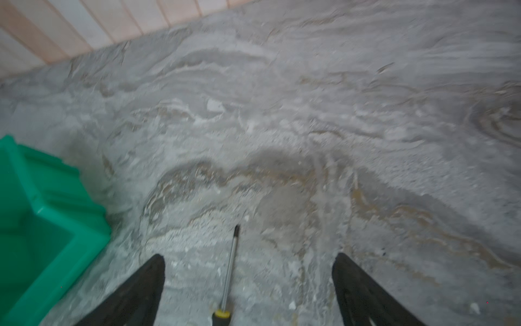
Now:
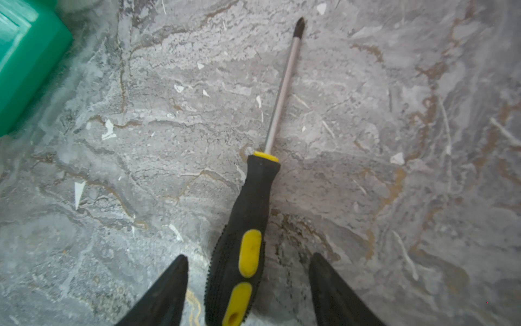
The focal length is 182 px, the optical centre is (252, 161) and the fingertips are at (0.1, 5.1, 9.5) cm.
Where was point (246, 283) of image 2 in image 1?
out of view
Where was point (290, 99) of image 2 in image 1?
[235, 270]
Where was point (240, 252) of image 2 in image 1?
out of view
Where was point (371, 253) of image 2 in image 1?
out of view
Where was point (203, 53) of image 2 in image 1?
[188, 242]
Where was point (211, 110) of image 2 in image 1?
[192, 278]
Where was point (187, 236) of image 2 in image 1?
out of view
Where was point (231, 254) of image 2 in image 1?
out of view
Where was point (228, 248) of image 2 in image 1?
out of view
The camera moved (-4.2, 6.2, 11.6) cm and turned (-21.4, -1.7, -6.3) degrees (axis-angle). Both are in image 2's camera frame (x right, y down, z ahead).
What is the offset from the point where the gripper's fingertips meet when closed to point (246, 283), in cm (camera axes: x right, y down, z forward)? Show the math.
In image 1: out of view, so can't triangulate
Depth by eye ≈ 8.6 cm
Right of the camera ≈ -0.3 cm
Down from the camera ≈ 5.4 cm
From the fingertips = (right, down, depth) - fingertips = (-0.3, 5.4, 8.6) - (0.1, 5.1, 9.5) = (-0.4, 0.3, -0.9) cm
Between the fingers? yes
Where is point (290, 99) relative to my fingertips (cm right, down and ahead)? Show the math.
In image 1: (235, 270)
Lens distortion: small, but non-square pixels can throw off triangulation
Depth by eye ≈ 10.7 cm
Right of the camera ≈ 2.2 cm
Down from the camera ≈ -3.4 cm
From the fingertips = (right, down, depth) - fingertips = (2.2, -3.4, 10.7) - (0.1, 5.1, 9.5) = (2.1, -8.5, 1.2) cm
Between the fingers? no
